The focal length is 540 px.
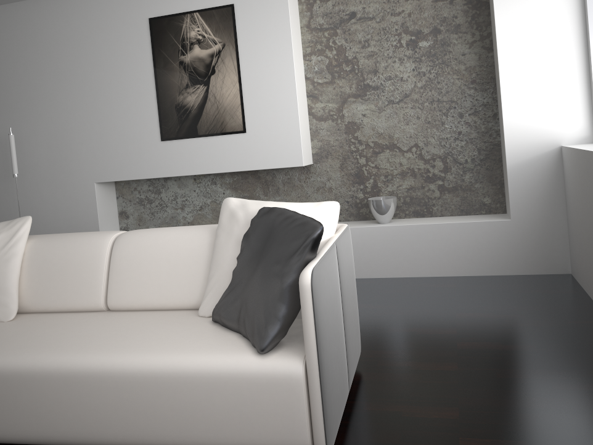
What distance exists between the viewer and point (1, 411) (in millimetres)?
2057

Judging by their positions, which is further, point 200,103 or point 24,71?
point 24,71

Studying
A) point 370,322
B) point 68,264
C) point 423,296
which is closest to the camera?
point 68,264

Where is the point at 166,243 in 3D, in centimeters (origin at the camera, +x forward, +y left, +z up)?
(252, 59, -9)

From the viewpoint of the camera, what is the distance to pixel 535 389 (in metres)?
2.23

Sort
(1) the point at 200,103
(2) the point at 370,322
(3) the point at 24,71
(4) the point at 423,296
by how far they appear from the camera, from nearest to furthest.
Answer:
(2) the point at 370,322 → (4) the point at 423,296 → (1) the point at 200,103 → (3) the point at 24,71

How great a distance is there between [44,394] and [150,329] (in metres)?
0.42

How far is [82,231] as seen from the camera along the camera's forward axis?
187 inches

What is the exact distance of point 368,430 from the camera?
206cm

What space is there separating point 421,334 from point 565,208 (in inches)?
60.2

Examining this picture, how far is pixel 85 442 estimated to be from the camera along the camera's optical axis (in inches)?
78.7

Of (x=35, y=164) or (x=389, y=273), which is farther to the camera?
(x=35, y=164)

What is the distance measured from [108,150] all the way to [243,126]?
4.05 ft

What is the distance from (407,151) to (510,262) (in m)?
1.09

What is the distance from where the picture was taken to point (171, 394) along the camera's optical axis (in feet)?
6.17

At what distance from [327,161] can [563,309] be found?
201cm

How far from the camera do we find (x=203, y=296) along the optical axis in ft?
7.96

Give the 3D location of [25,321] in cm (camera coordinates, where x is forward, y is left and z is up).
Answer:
(252, 121, -44)

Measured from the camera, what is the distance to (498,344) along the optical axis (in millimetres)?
2689

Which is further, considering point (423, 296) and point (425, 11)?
point (425, 11)

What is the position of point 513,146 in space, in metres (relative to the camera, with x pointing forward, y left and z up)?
(3.68, -1.49, 0.52)

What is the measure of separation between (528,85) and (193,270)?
8.48ft

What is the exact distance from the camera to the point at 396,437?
1999mm
